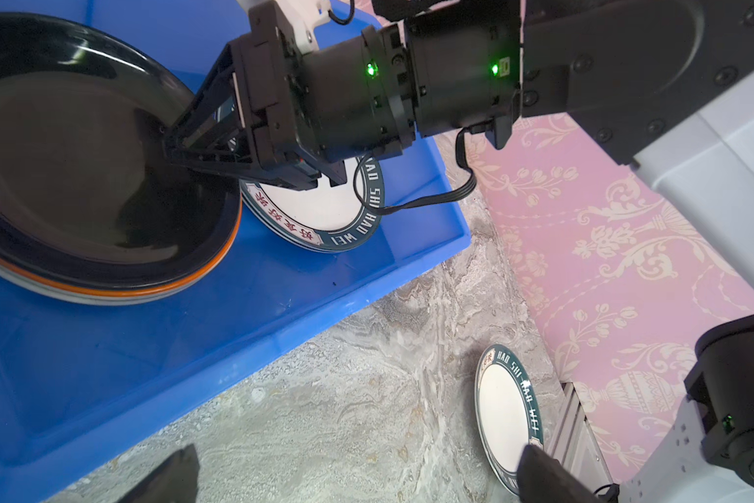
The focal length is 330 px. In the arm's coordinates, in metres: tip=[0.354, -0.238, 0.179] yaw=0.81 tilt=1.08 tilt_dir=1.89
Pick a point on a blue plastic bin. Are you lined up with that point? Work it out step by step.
Blue plastic bin: at (35, 383)
Where the gripper would land, going straight down: (181, 452)
Error right in the image ~ -0.078 m
Error up in the image ~ 0.032 m
Image right, in the arm's axes = (cos(yaw), sin(yaw)) = (cos(0.81), sin(0.81)) = (0.689, 0.724)
Image up, in the arm's axes = (-sin(yaw), cos(yaw)) = (-0.724, 0.689)
Move = error right * image right + error up * image up = -0.078 * (0.689, 0.724) + 0.032 * (-0.724, 0.689) = (-0.077, -0.034) m
New position = tip + move = (0.354, -0.238) + (-0.077, -0.034) = (0.277, -0.272) m
Distance to move = sqrt((-0.077)**2 + (-0.034)**2) = 0.084 m
Lined up (within 0.02 m)? 0.084 >= 0.02, so no
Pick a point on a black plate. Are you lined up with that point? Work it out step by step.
Black plate: at (35, 111)
Where the gripper would land, going straight down: (181, 452)
Error right in the image ~ -0.114 m
Error up in the image ~ 0.155 m
Image right, in the arm's axes = (cos(yaw), sin(yaw)) = (cos(0.81), sin(0.81)) = (0.689, 0.724)
Image up, in the arm's axes = (-sin(yaw), cos(yaw)) = (-0.724, 0.689)
Move = error right * image right + error up * image up = -0.114 * (0.689, 0.724) + 0.155 * (-0.724, 0.689) = (-0.191, 0.024) m
New position = tip + move = (0.354, -0.238) + (-0.191, 0.024) = (0.163, -0.214) m
Distance to move = sqrt((-0.191)**2 + 0.024**2) = 0.193 m
Lined up (within 0.02 m)? 0.193 >= 0.02, so no
